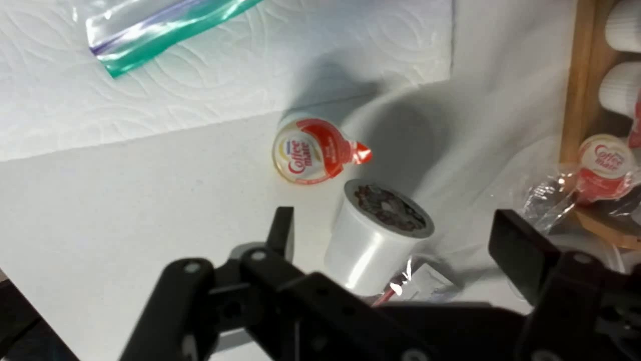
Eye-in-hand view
- Checking: how far is the coffee K-Cup pod @ (376,236) from the smaller Coffee-mate creamer tub @ (313,151)?
- About 49 mm.
- How wide is the smaller Coffee-mate creamer tub, for grasping purposes?
- About 34 mm.
- How far away from the viewer does the coffee K-Cup pod sit?
- About 168 mm.
